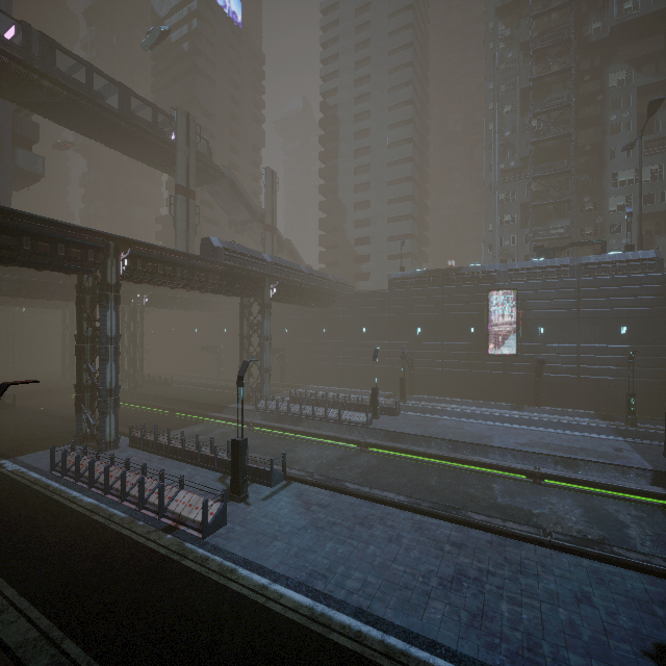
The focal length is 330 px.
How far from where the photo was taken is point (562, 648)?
7.19 metres

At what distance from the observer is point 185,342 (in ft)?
183

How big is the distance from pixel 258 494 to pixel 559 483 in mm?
15165

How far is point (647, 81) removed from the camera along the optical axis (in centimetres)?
3875

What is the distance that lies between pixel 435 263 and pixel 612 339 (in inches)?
2082

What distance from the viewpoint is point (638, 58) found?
39156 mm

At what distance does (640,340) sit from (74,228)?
41218mm

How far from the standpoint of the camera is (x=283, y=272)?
31.8m

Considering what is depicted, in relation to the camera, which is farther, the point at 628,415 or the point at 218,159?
the point at 218,159

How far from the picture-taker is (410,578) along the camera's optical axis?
30.4ft

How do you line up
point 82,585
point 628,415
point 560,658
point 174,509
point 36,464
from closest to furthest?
point 560,658 < point 82,585 < point 174,509 < point 36,464 < point 628,415

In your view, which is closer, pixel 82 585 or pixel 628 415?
pixel 82 585

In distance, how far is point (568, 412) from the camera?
29.2 m

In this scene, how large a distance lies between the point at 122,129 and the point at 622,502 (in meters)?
46.6

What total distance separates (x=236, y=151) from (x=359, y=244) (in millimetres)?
30064

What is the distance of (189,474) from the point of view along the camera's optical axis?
1605 cm

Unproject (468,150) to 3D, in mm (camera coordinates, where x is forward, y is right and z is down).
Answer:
(78625, 32064, -43121)

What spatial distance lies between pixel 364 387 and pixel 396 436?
17378 millimetres

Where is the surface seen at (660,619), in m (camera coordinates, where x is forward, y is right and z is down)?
(7.95, 7.81, 6.84)

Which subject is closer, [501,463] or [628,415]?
[501,463]

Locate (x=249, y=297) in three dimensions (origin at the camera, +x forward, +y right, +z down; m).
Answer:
(29.89, -7.52, -3.22)

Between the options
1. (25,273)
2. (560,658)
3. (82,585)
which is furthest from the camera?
(25,273)

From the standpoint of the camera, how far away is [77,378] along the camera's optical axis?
20.0m
